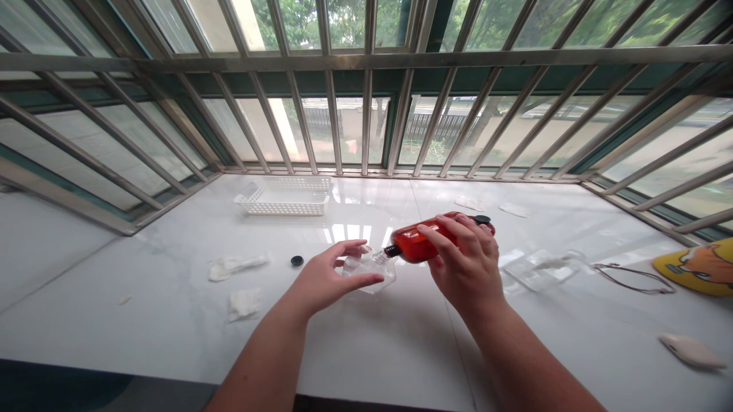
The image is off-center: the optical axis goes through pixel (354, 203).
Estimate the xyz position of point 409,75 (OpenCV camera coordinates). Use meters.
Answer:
(0.133, -0.410, 0.427)

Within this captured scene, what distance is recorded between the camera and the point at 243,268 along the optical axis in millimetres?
387

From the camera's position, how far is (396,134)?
0.56 m

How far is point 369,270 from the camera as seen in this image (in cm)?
30.2

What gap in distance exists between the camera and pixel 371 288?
0.987 ft

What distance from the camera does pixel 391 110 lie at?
55.8cm

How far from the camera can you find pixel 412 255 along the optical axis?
0.866 feet

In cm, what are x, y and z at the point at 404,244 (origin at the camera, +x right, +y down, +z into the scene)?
(7.4, 8.1, 26.6)

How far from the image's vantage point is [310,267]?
0.27 m

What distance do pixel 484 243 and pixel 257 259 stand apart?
427mm

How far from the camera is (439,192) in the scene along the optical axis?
0.72 m

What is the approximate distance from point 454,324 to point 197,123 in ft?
3.38

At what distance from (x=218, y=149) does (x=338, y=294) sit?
0.87m

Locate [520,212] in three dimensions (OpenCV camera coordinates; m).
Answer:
(0.487, 0.035, 0.521)

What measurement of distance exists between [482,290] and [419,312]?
0.15 meters

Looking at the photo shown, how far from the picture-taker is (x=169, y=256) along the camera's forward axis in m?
0.43
